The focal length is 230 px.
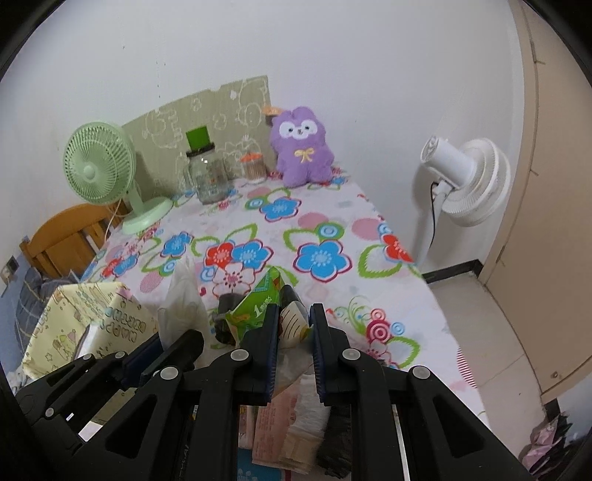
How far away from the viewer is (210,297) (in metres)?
0.296

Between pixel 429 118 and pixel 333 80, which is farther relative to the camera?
pixel 429 118

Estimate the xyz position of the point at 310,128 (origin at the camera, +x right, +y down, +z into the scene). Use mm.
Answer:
(41, -300, 487)

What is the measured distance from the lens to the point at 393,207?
756 mm

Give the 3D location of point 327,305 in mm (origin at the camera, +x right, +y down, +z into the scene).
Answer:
(39, 61, 260)

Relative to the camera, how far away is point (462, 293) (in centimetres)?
99.9

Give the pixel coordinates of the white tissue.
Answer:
[185,303]

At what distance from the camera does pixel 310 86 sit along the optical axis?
1.599 ft

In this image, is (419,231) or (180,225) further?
(419,231)

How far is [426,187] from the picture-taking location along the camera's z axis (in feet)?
2.326

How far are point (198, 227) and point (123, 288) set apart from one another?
27.2 cm

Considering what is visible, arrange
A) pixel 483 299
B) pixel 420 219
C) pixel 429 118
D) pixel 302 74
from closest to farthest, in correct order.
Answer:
pixel 302 74 → pixel 429 118 → pixel 420 219 → pixel 483 299

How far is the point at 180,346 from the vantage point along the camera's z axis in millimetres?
109

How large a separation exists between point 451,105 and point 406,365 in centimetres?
80.0

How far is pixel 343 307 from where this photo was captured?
25.4 centimetres

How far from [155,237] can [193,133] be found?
254 mm

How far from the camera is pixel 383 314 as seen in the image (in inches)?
9.35

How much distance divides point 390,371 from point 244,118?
0.638 metres
